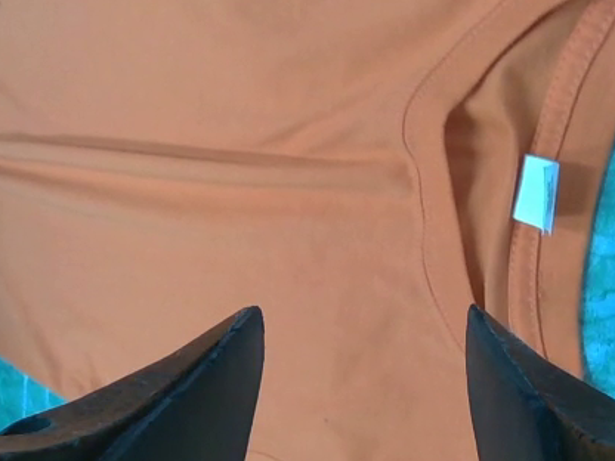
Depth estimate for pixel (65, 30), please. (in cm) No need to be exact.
The depth is 40 cm.
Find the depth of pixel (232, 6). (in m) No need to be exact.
Close to 0.31 m.
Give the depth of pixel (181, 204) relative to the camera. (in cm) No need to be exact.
Looks like 35 cm.
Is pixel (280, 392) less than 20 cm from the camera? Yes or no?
No
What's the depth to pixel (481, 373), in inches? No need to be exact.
Around 5 in.
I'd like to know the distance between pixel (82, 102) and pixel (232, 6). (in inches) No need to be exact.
About 6 in apart.
